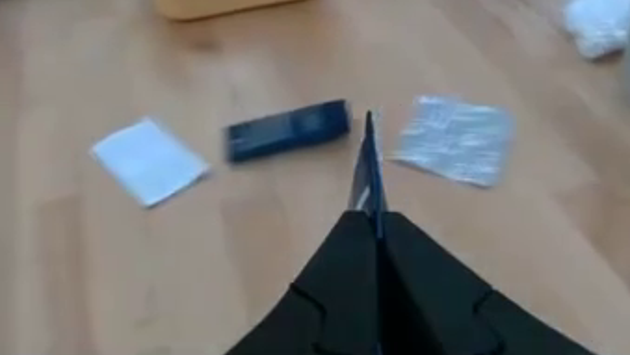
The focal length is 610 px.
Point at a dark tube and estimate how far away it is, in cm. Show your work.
Position in the image: (285, 131)
Opposite edges: (226, 147), (350, 116)
Size in the image = √((350 - 226)² + (147 - 116)²) = 128 px
Real size ≈ 10.2 cm
Distance from the camera = focal length × real size / size in the image = 610 × 10.2 / 128 = 48.6 cm
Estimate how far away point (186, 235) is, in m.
0.423
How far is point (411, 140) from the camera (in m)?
0.492
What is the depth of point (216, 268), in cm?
40.1
